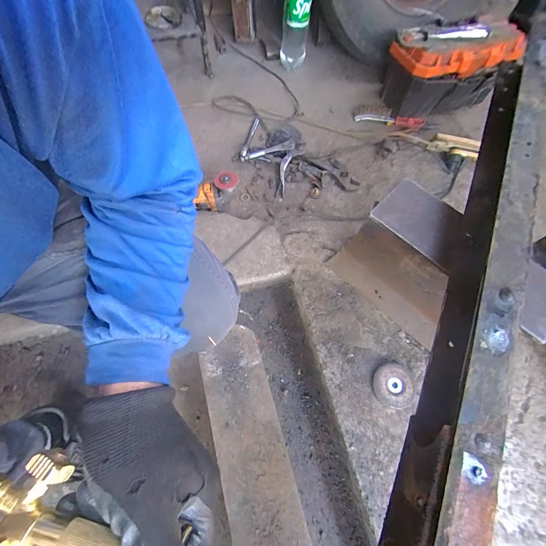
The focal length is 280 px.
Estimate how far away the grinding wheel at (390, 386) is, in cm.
60.1
